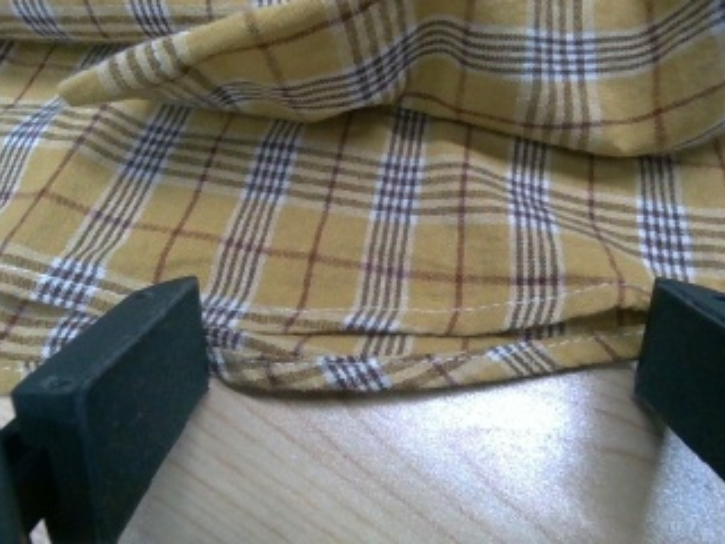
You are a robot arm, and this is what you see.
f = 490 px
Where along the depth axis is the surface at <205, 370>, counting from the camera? 4.0 in
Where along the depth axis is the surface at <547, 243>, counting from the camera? 4.3 in
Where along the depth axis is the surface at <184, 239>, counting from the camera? 4.6 in
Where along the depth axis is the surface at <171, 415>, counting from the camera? 3.1 in
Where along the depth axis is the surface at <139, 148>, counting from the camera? 5.0 in
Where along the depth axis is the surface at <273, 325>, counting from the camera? 4.3 in
